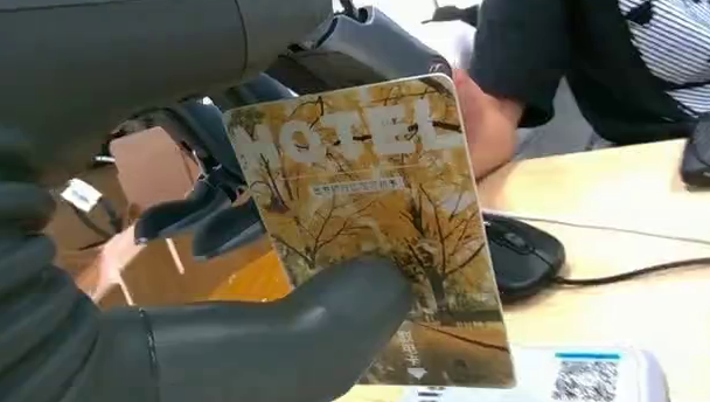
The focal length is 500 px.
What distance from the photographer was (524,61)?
21.65 inches

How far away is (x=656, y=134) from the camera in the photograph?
57.0cm

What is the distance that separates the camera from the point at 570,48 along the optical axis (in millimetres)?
581

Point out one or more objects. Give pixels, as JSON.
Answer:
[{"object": "yellow card", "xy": [377, 215]}]

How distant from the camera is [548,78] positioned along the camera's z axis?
562mm

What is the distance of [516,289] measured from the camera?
23.2 centimetres

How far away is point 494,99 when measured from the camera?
552 mm

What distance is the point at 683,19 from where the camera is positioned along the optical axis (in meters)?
0.523
